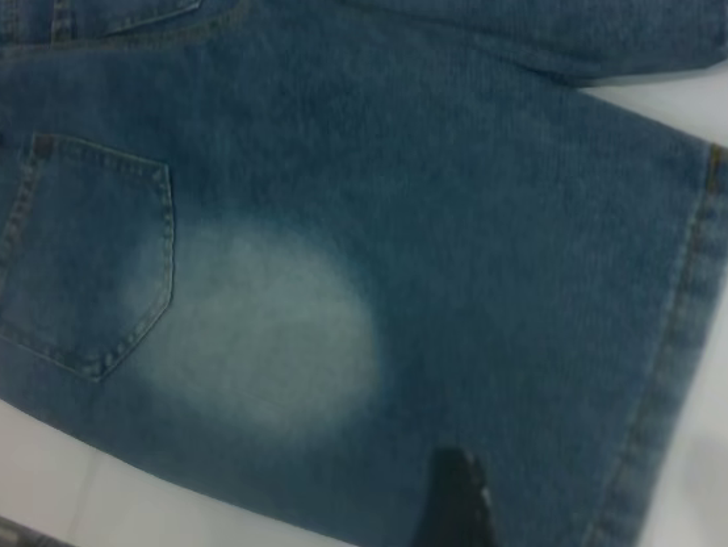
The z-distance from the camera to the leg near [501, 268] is 14.1 inches.
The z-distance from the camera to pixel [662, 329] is 12.7 inches.
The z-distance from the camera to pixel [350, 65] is 16.2 inches.
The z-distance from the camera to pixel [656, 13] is 13.3 inches.
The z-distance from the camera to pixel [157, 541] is 16.7 inches.
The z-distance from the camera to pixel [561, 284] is 13.6 inches.
